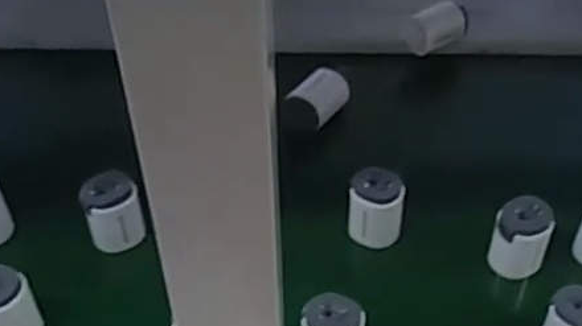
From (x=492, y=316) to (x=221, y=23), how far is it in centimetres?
30.9

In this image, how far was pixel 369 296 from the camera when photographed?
1.574ft

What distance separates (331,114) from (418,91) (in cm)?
8.0

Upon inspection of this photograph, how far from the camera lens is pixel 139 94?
0.695 ft

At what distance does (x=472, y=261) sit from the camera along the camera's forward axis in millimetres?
483

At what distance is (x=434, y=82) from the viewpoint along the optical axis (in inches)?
23.28

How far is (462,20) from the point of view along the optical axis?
1.892 ft

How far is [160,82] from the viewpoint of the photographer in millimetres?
218

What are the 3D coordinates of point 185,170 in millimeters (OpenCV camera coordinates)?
(-32, 3, 244)

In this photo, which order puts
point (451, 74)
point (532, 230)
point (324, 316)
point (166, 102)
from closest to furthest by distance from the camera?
point (166, 102)
point (324, 316)
point (532, 230)
point (451, 74)

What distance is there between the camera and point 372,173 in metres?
0.454

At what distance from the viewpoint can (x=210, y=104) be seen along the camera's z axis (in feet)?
0.790

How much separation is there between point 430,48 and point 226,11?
36.8cm

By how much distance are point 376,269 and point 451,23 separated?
202 millimetres

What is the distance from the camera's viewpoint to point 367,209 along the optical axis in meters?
0.446

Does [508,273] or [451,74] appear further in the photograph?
[451,74]

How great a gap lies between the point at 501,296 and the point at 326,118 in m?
0.167

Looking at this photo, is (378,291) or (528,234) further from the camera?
(378,291)

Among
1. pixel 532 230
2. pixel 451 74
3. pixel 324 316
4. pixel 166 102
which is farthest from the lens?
pixel 451 74

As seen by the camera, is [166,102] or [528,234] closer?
[166,102]

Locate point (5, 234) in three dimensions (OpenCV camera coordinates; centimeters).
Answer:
(-16.9, 4.3, 47.4)

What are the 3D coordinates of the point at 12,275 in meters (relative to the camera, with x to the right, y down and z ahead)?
(-0.142, 0.058, 0.406)
